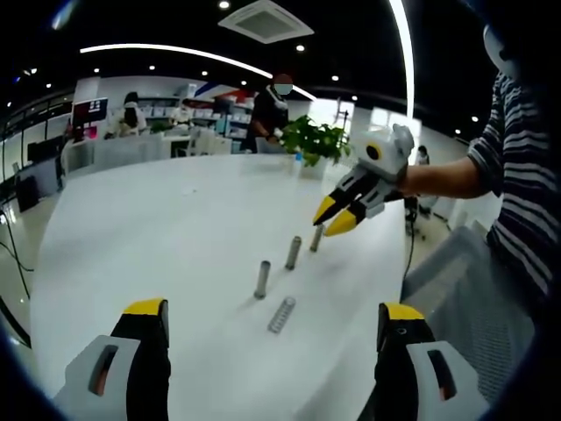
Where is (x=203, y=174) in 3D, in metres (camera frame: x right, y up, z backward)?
(-0.299, 0.171, -0.701)

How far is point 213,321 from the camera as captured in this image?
181 millimetres

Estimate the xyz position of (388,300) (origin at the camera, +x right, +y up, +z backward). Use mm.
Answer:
(184, -138, -245)

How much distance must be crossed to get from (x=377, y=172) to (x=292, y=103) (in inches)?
221.99

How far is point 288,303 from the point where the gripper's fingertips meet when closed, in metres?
0.120

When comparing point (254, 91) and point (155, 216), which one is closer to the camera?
point (155, 216)

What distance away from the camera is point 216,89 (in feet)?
12.788

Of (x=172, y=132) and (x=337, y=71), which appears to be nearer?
(x=172, y=132)

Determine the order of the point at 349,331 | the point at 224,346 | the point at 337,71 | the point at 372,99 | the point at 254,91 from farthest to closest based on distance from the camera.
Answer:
the point at 254,91, the point at 372,99, the point at 337,71, the point at 349,331, the point at 224,346

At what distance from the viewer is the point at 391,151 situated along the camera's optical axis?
7.91 inches

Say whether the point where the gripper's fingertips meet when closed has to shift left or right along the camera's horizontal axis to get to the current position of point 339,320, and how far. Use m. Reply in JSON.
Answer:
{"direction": "right", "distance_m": 0.079}

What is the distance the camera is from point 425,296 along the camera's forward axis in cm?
24.5

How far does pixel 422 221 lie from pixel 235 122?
4.955 m

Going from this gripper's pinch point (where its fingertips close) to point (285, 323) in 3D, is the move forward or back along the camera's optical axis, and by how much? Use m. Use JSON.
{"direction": "forward", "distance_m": 0.083}

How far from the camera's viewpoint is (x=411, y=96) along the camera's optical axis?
2636 mm

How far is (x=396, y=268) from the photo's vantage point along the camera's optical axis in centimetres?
32.8

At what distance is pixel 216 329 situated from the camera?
0.173 metres

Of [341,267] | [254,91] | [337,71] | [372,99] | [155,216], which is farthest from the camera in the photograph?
[254,91]

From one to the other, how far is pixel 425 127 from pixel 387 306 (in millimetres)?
5146

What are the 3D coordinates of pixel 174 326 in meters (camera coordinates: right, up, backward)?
(-0.115, -0.123, -0.159)

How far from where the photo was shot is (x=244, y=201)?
0.521 meters

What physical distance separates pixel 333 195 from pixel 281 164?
95.6cm

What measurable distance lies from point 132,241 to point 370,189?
0.427 metres

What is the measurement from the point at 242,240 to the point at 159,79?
4.845 m

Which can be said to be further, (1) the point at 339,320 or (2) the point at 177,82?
(2) the point at 177,82

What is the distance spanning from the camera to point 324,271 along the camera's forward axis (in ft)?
0.981

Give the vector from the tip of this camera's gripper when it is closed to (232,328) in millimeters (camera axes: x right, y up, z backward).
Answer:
(-54, -67, -63)
